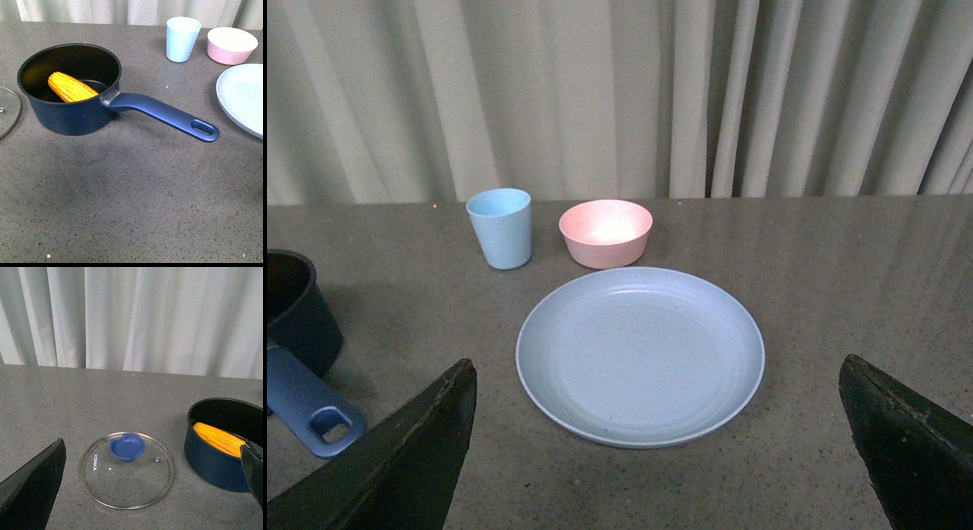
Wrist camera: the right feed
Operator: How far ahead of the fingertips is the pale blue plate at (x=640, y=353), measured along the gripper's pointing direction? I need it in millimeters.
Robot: Approximately 247 mm
